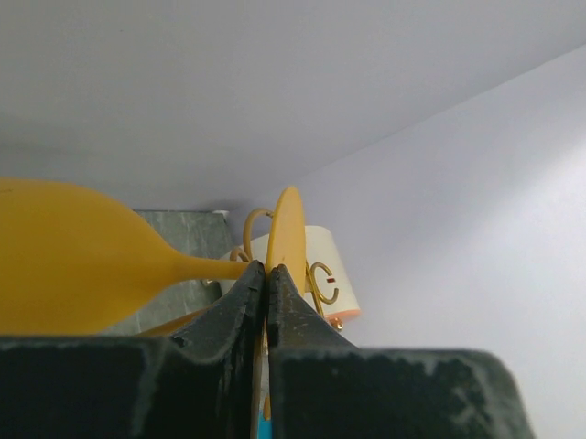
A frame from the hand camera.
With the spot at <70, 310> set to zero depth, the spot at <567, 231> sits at 0.597m.
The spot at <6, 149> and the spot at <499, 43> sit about 0.646m from each other.
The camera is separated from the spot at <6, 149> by 0.363m.
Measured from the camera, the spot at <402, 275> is 0.858m away.
